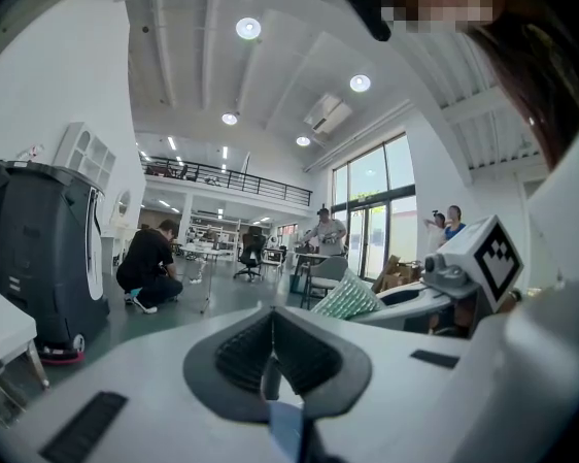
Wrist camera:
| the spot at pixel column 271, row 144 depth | 6.09 m |
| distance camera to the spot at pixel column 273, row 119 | 5.14 m |
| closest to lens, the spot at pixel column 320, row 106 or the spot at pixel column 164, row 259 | the spot at pixel column 164, row 259 |
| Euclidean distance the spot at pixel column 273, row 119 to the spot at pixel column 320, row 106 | 2.00 m |
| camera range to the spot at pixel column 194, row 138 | 4.73 m |
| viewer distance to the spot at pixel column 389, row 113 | 3.24 m |
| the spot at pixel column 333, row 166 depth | 6.04 m |
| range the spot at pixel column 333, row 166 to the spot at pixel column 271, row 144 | 2.76 m |
